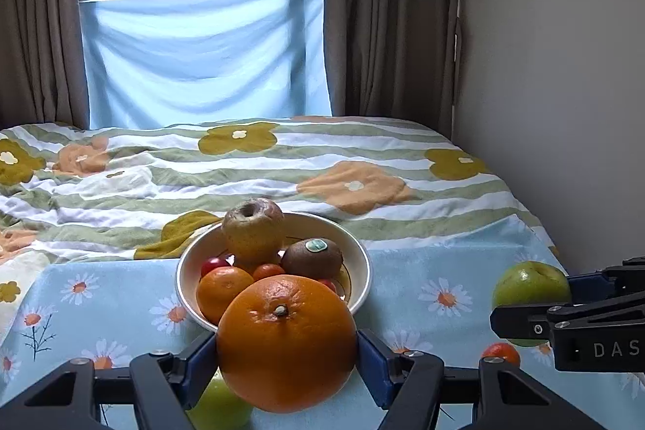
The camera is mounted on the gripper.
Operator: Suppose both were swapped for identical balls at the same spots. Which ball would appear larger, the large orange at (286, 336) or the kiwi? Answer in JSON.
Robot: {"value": "the large orange"}
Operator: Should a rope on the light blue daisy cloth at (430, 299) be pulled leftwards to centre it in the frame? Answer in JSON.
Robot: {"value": "yes"}
